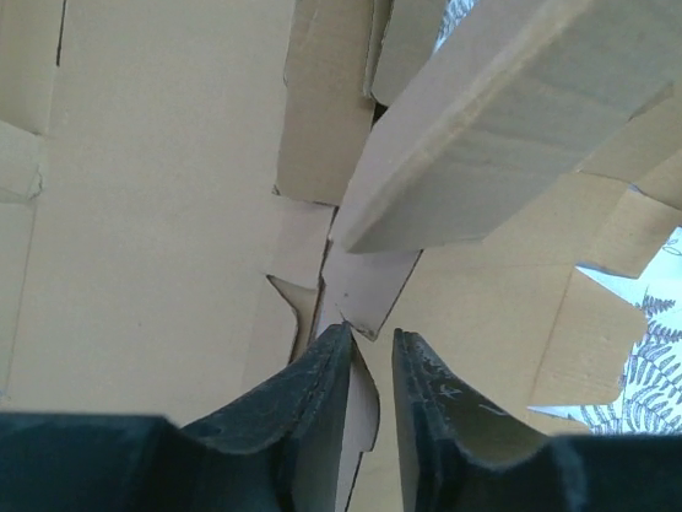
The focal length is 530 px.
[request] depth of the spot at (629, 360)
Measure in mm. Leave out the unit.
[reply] 284
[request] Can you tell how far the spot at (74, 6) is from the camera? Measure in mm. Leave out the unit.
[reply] 463
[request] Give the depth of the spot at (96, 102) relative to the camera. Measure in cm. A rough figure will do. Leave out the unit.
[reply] 45
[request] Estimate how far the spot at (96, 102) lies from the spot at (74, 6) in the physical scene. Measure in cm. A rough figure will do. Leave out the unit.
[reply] 9
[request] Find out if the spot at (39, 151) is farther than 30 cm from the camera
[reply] yes
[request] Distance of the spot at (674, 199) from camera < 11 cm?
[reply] no
